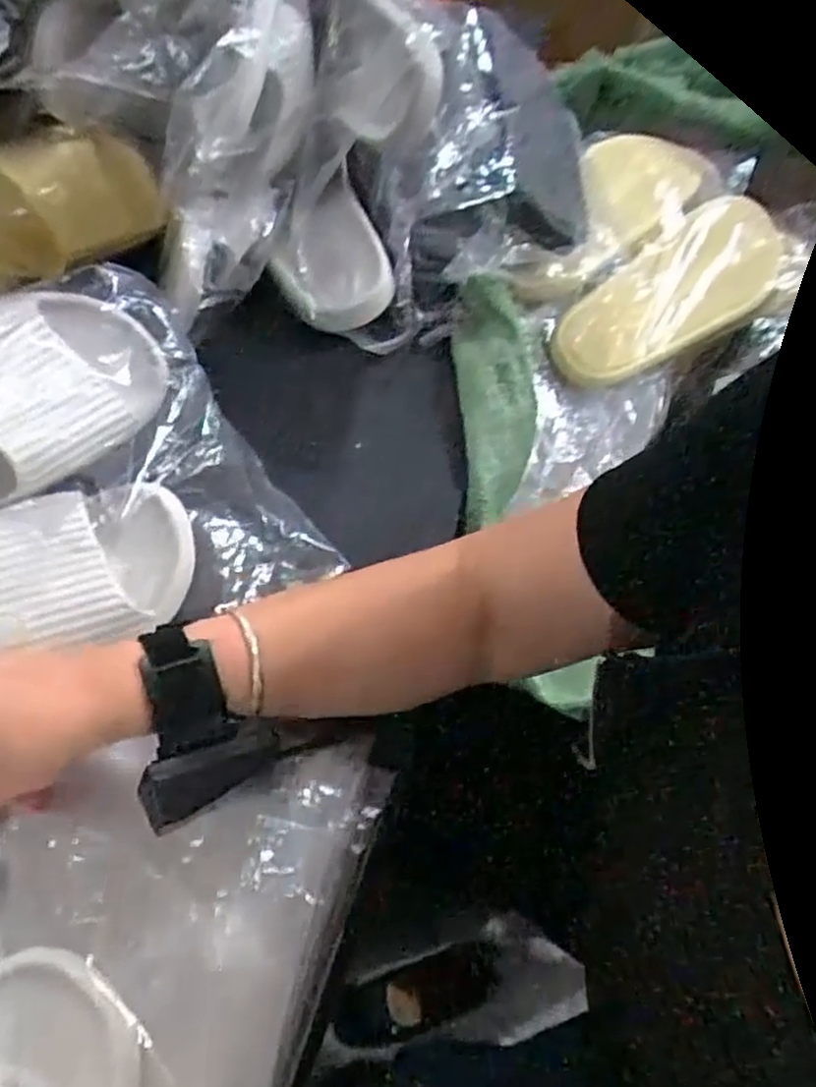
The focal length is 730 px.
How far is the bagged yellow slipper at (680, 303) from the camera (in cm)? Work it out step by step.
Edge pixels: (566, 381), (773, 221)
Physical size across the view ≈ 25.2 cm
Size in the image = √((773 − 566)² + (381 − 221)²) = 262 px
Depth = focal length × physical size / size in the image = 730 × 25.2 / 262 = 70.2 cm
